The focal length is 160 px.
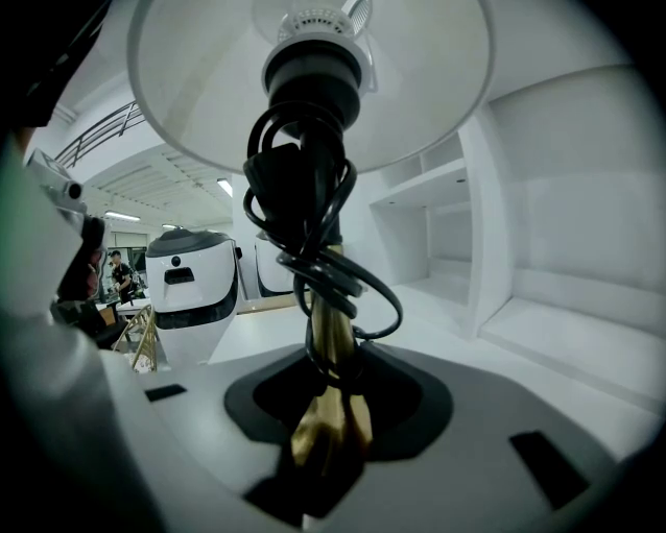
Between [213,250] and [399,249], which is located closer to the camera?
[399,249]

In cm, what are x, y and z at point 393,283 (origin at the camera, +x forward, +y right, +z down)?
(43.2, 17.2, 4.8)

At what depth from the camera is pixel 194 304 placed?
656mm

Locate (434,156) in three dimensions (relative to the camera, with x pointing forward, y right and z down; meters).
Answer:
(0.375, 0.314, -0.339)

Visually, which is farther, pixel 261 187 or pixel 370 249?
pixel 370 249

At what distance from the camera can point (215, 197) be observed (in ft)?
10.794

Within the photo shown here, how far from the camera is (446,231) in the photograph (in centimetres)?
40.6

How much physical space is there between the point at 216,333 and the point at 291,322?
2.365ft

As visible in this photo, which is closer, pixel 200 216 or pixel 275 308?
pixel 275 308

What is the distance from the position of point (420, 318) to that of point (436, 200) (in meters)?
0.293

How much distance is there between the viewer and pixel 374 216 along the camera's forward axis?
38.3 centimetres

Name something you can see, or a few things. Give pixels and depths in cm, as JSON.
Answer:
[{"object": "brass-coloured lamp stem", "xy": [331, 354], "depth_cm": 8.4}]

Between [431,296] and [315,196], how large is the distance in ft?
1.222

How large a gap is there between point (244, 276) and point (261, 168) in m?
1.518

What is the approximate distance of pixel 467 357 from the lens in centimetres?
14.8

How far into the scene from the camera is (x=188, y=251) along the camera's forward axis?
0.634 meters

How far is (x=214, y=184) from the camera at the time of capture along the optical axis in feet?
8.820

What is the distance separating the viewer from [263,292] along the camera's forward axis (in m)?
0.874
